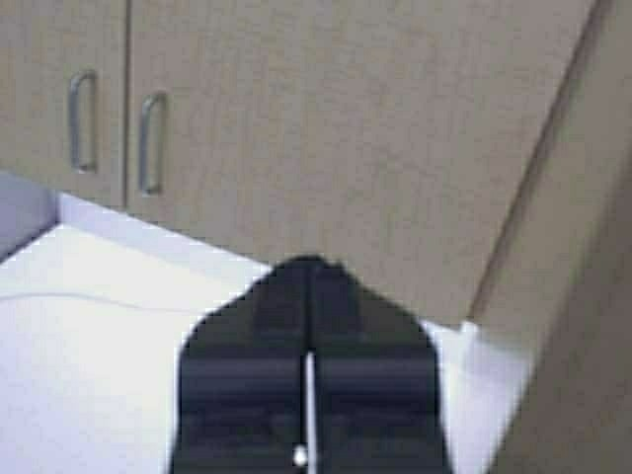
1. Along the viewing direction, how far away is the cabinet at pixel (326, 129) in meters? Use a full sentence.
The cabinet at pixel (326, 129) has a depth from the camera of 0.563 m.
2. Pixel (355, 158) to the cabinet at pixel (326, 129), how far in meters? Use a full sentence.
A string stretched from pixel (355, 158) to the cabinet at pixel (326, 129) would measure 0.035 m.
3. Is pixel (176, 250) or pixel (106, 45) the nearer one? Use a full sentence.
Out of pixel (176, 250) and pixel (106, 45), closest to the camera is pixel (106, 45).
